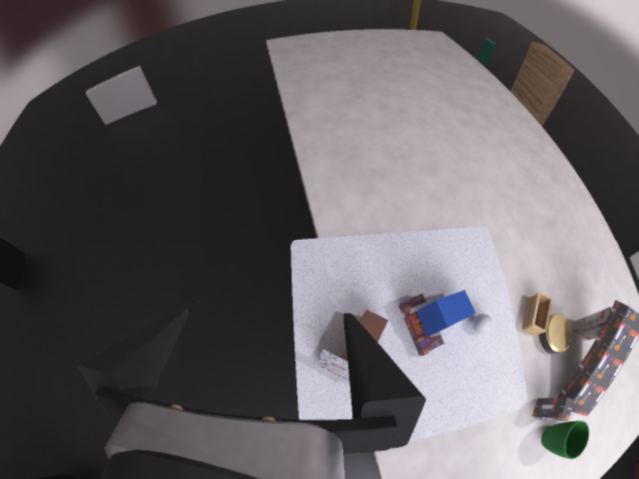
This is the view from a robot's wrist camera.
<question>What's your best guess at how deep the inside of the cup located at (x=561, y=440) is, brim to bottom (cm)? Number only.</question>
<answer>8.3</answer>
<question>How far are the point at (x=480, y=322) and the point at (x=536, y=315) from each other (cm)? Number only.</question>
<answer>17.4</answer>
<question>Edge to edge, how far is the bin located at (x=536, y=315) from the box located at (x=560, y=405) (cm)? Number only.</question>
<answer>13.6</answer>
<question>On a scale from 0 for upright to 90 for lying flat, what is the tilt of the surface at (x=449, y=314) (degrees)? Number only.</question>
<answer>62</answer>
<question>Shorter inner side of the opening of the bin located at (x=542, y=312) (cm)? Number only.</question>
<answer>3.3</answer>
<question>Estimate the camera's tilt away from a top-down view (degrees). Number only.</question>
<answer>27</answer>
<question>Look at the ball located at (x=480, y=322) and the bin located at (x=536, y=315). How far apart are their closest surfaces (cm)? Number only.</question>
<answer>9.4</answer>
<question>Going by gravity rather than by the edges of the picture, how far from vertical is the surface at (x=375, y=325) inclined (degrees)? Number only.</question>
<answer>90</answer>
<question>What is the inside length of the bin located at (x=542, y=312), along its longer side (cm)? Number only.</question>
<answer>7.1</answer>
